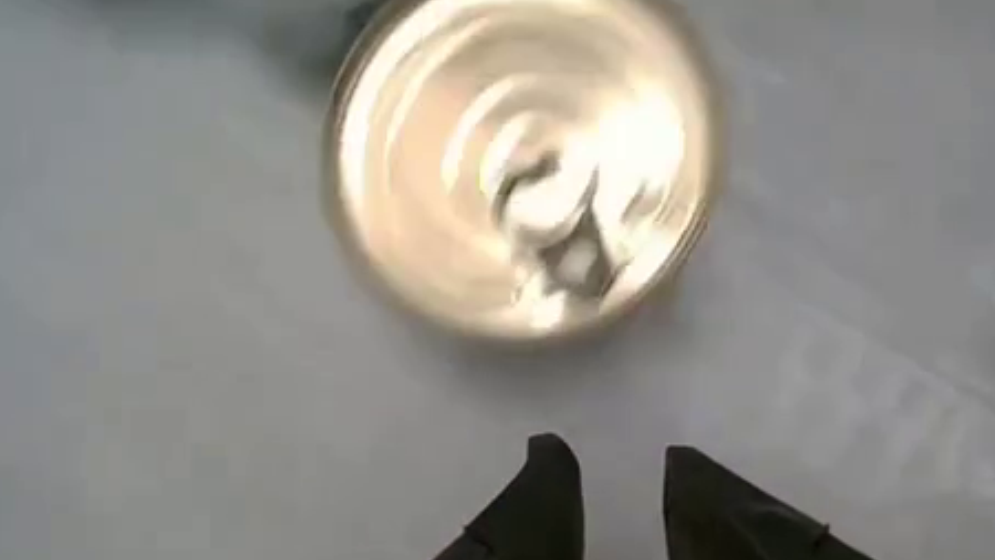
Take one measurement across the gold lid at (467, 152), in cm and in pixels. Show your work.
Physical span ≈ 8.1 cm
Edge pixels: (332, 152), (713, 152)
Apparent span = 713 − 332 = 381 px
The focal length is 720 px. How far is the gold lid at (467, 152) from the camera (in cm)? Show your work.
Distance from the camera = focal length × physical span / apparent span = 720 × 8.1 / 381 = 15.3 cm
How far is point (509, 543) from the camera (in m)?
0.073
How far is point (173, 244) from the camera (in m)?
0.204
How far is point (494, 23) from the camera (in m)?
0.154
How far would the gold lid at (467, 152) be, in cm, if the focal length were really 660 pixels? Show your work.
Distance from the camera = focal length × physical span / apparent span = 660 × 8.1 / 381 = 14.0 cm
